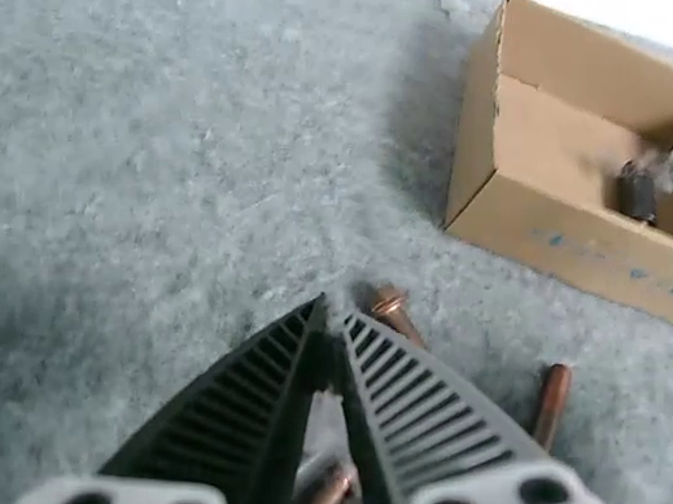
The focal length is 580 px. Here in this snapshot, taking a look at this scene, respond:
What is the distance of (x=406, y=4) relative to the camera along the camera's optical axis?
1.265 ft

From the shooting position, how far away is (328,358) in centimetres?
12.3

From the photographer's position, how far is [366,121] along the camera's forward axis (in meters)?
0.31

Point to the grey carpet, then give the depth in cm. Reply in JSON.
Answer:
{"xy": [135, 152], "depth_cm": 25.2}

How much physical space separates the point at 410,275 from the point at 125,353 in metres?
0.12

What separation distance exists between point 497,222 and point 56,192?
18.7 centimetres

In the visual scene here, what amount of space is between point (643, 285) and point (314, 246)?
0.16m

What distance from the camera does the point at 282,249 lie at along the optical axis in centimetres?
24.9

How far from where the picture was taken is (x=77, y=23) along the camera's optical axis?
0.927 feet

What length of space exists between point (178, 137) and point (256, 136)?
0.119 ft

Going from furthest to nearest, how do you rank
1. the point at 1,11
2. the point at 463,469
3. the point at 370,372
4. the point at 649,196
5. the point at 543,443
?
the point at 649,196
the point at 1,11
the point at 543,443
the point at 370,372
the point at 463,469

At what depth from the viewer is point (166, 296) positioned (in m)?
0.22

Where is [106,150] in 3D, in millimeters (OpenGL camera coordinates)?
(-96, 43, -248)

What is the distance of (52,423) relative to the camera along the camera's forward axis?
18.7 cm

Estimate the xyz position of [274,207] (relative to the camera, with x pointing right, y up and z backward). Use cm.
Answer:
(-2.8, 2.0, -26.0)

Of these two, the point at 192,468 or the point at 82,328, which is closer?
the point at 192,468

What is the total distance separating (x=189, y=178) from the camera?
0.25m
